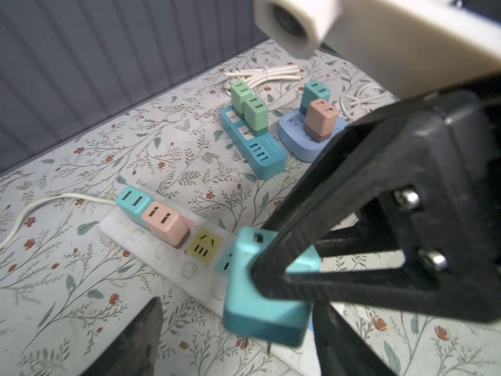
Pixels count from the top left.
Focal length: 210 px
(1) The teal plug, left of the hand or right of it? Tell me briefly.
Solution: I'm going with right.
(2) So how far away from us is the yellow socket in this picture? Tell me briefly.
Solution: It's 249 millimeters away.
(3) How far would the fingers have to move in a straight line to touch the pink adapter located at 165,224? Tell me briefly.
Solution: Approximately 147 millimeters.
(4) What lateral offset separates the teal adapter located at 132,201 from the gripper's fingertips? Tell me briefly.
Solution: 116 millimeters to the left.
(5) how far is the darker blue strip away from the gripper tips
Tell me briefly.
Solution: Roughly 259 millimeters.
(6) How far is the teal adapter located at 132,201 beyond where the jaws currently end, along the gripper axis? Tell me briefly.
Solution: 148 millimeters forward.
(7) How big is the sideways gap from the hand to the pale blue block, and which way? Tell me briefly.
Solution: Estimate: 108 millimeters to the right.
